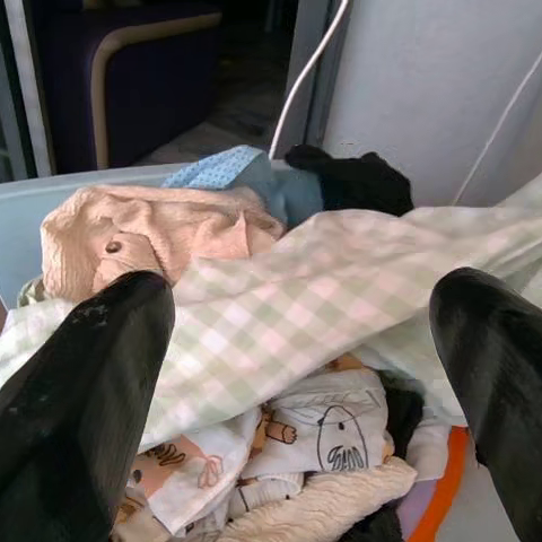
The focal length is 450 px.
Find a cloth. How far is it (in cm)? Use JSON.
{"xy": [108, 232], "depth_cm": 40.3}
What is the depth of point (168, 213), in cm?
41.7
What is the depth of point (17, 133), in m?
1.03
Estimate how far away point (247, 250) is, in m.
0.38
